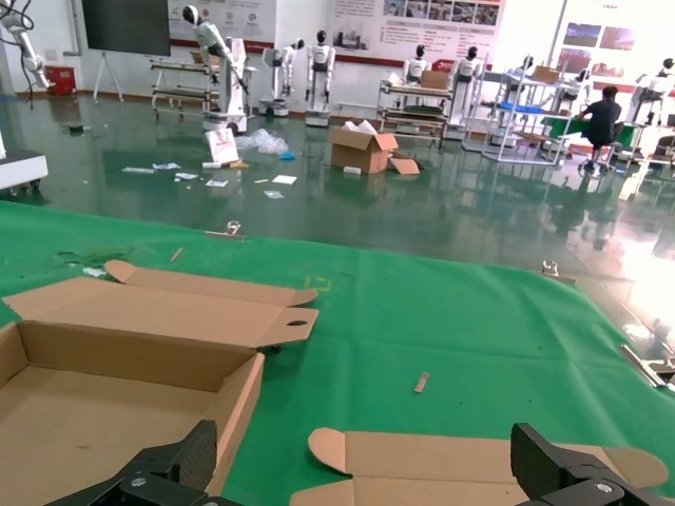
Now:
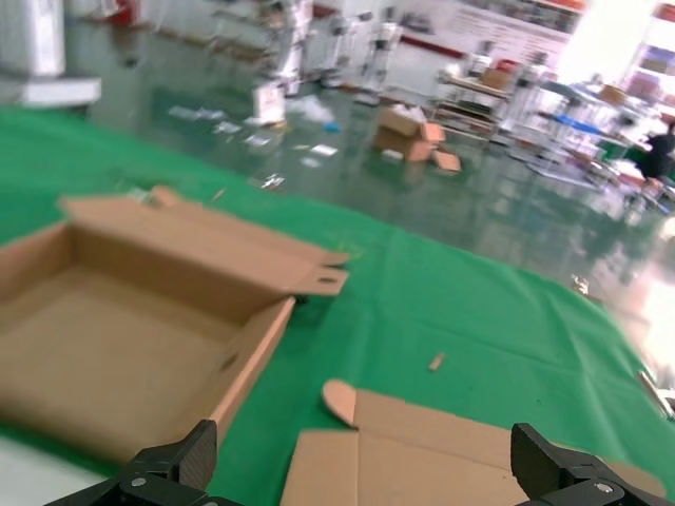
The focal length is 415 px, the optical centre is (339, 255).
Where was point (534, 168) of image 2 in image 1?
[489, 156]
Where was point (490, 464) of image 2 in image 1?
[492, 481]
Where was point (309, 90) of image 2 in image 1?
[259, 123]
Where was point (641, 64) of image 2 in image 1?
[565, 41]
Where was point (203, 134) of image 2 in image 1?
[162, 186]
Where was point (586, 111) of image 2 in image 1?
[525, 93]
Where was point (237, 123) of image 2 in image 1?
[193, 171]
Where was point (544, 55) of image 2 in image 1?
[474, 49]
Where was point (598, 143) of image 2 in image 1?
[543, 121]
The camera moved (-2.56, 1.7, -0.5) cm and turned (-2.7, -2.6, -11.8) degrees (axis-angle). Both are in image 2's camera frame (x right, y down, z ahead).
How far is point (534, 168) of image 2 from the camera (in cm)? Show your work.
In image 1: (489, 156)
Lens distortion: small
Without the rotation = (489, 156) rotated by (2.7, 2.6, 11.8) degrees = (532, 169)
Shift in x = 532 - 534 = -2 px, too small to triangulate
Depth by eye: about 512.4 cm
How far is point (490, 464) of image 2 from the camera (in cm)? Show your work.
In image 1: (492, 481)
Lens distortion: small
Without the rotation = (492, 481) rotated by (2.7, 2.6, 11.8) degrees = (462, 487)
Shift in x = 462 - 490 = -28 px
Pixels from centre = 462 - 339 = 123 px
Depth = (focal length * move right - pixels from centre * move ahead) / shift = (415 * (-2.56) - 123 * (-0.5)) / (-28) = (-1062.4 - (-61.5)) / (-28) = -1000.9 / (-28) = 35.7 cm
